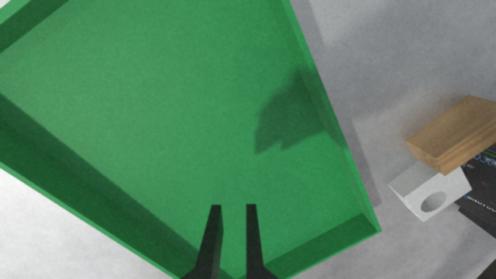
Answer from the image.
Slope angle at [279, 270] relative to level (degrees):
90
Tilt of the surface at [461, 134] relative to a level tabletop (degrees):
90
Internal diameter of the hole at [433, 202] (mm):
31
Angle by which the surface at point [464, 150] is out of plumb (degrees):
90
